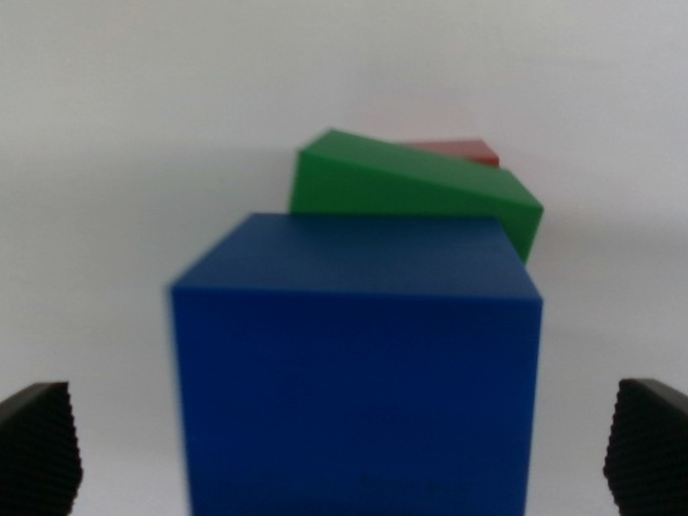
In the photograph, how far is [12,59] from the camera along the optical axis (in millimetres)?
216

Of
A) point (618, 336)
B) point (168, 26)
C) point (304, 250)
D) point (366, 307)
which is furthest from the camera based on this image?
point (618, 336)

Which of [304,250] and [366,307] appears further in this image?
[304,250]

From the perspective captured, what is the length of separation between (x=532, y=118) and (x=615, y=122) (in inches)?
1.05

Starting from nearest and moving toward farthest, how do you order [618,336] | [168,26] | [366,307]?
[366,307], [168,26], [618,336]

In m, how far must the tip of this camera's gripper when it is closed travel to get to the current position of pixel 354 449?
0.009

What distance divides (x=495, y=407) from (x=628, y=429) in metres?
0.024

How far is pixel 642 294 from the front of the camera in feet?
0.757

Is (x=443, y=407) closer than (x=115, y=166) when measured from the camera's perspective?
Yes

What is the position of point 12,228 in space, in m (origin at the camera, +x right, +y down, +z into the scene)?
(-0.121, -0.011, 0.231)

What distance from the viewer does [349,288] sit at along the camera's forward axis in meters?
0.120

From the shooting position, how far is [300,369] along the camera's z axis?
0.401ft

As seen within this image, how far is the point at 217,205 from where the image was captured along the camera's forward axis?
8.93 inches

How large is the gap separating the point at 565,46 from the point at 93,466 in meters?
0.233

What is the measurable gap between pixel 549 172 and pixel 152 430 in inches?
6.90

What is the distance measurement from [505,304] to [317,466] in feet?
0.158

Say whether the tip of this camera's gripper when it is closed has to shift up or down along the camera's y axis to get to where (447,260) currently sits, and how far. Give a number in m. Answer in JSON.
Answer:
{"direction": "up", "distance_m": 0.032}

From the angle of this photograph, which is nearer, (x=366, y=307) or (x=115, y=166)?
(x=366, y=307)

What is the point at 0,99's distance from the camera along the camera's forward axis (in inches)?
8.64

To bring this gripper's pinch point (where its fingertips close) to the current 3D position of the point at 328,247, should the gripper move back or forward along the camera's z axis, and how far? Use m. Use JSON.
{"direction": "forward", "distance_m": 0.028}

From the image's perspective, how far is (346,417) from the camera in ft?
0.409

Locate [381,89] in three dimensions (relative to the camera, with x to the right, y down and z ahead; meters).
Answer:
(0.013, -0.056, 0.218)

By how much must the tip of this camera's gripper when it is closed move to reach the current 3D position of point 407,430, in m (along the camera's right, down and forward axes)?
(0.011, 0.001, 0.007)

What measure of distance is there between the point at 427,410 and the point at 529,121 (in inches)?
5.07

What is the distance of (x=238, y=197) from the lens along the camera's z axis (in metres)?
0.226

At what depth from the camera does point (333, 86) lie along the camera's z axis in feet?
0.715

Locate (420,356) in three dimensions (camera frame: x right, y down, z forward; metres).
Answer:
(0.014, 0.018, 0.121)
